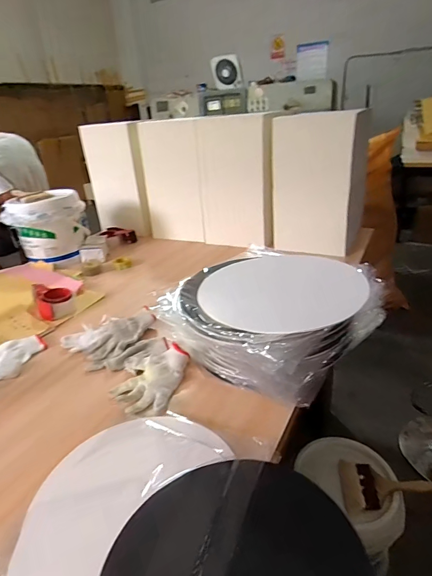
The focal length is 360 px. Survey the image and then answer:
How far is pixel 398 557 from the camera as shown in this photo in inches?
50.05

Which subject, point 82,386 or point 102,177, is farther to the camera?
point 102,177

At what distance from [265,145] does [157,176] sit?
0.473 metres

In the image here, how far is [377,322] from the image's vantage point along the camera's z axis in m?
0.757

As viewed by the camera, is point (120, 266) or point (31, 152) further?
point (31, 152)

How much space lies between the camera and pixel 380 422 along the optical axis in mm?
1744

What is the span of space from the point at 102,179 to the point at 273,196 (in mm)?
765

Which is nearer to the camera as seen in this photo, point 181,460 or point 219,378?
point 181,460

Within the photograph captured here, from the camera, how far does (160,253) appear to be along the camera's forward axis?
1399 mm

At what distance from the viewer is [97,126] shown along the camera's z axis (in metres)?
1.483

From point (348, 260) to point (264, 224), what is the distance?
1.073 ft

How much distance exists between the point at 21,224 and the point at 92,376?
2.410 ft

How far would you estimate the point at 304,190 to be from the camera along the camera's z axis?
1230 mm

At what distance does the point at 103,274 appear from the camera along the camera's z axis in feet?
4.058

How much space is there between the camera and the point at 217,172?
133.8cm

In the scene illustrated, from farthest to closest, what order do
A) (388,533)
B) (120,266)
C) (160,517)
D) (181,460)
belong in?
(120,266) → (388,533) → (181,460) → (160,517)

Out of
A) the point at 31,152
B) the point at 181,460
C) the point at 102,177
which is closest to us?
the point at 181,460

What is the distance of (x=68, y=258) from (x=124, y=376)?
0.744 m

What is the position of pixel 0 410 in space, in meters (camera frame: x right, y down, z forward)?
(-0.424, 0.241, 0.709)

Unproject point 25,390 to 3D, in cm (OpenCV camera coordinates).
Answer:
(-39.9, 21.4, 75.6)

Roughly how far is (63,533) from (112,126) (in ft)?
4.633

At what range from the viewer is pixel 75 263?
1310 mm

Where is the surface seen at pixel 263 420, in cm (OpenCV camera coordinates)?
(8.0, 22.6, 61.6)
